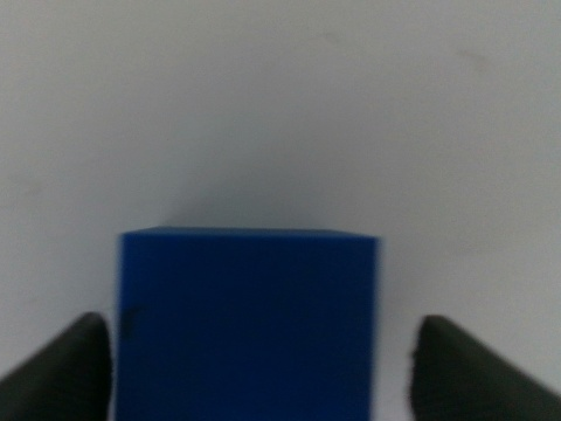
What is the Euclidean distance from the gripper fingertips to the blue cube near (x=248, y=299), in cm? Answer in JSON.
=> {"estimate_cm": 2.5}
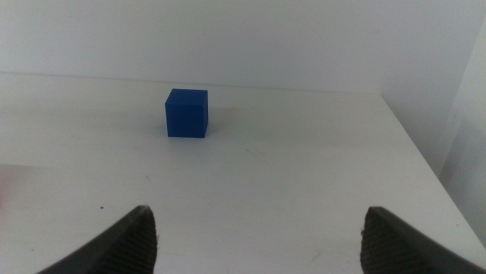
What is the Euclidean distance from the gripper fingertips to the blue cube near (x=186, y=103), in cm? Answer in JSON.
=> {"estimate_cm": 34.6}
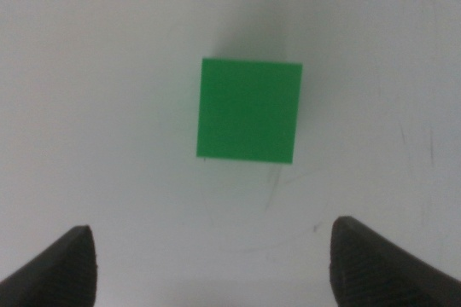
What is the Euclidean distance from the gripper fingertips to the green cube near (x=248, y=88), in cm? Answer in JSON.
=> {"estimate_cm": 10.0}
